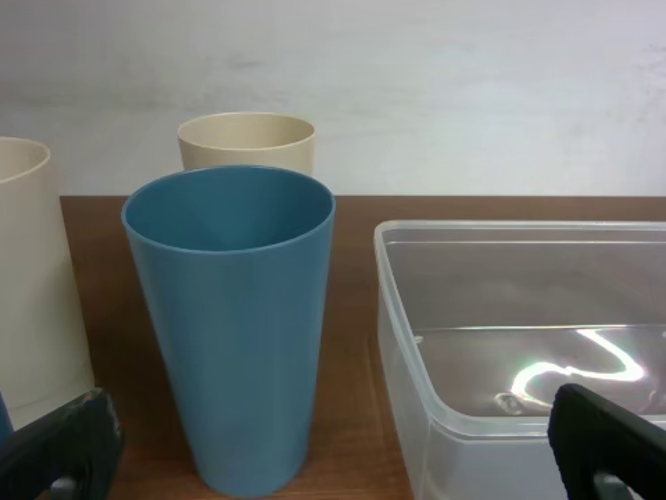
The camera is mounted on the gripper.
How far is point (x=128, y=36) from where the picture was taken? -> By my estimate, point (x=128, y=36) is 52.1 cm from the camera.
How far is point (x=652, y=375) from where the picture was taken? -> By my estimate, point (x=652, y=375) is 34.5 cm from the camera.
How far is point (x=261, y=313) from where the picture was taken? -> By my estimate, point (x=261, y=313) is 18.1 cm from the camera.
How far is point (x=3, y=354) from where the picture was taken? -> By my estimate, point (x=3, y=354) is 24.4 cm from the camera.
